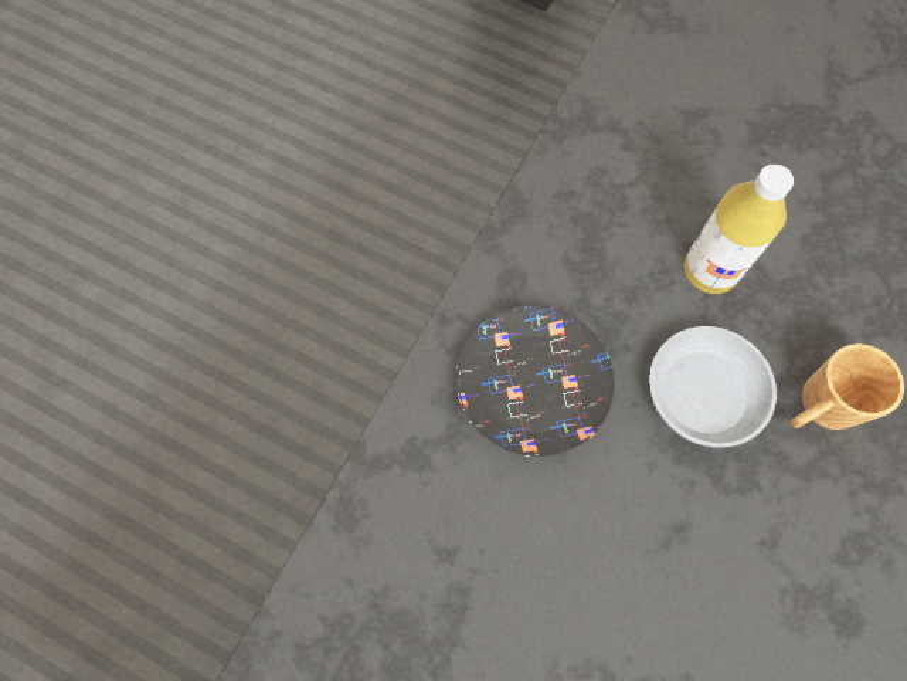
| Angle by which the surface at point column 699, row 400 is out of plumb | 90 deg |
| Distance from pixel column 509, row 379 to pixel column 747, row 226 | 0.274 meters |
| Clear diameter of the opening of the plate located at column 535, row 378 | 0.160 meters |
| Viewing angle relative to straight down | 21 deg |
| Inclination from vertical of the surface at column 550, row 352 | 90 deg |
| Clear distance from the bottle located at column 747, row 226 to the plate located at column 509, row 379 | 0.131 meters |
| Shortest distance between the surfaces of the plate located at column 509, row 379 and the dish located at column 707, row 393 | 0.034 meters |
